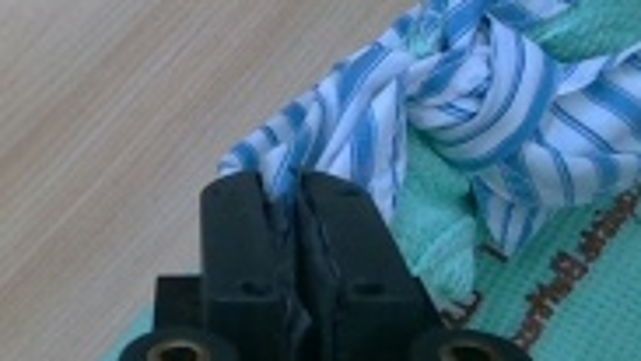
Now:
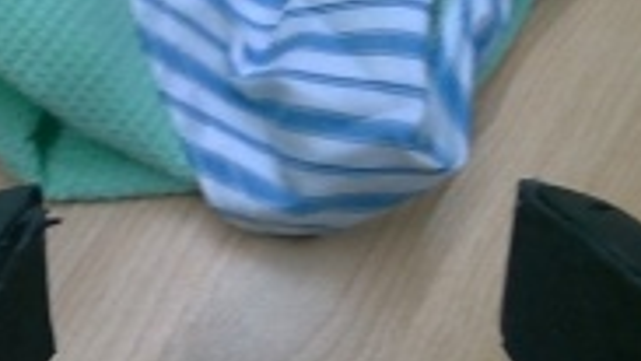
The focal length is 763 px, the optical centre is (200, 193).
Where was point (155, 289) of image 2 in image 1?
out of view
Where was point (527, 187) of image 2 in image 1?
on the gripper
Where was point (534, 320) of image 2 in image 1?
on the gripper
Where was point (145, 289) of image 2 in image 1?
out of view
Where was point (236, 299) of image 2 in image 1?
out of view
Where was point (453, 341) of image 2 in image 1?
out of view
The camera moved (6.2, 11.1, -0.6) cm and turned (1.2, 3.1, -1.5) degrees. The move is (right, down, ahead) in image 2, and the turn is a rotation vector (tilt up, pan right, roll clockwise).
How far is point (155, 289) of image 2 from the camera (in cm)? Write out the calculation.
Same point in image 1: out of view, so can't triangulate
Depth ≈ 15.3 cm
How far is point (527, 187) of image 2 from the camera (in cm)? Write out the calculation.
Same point in image 1: it moves with the camera, so can't triangulate
Depth ≈ 9.7 cm
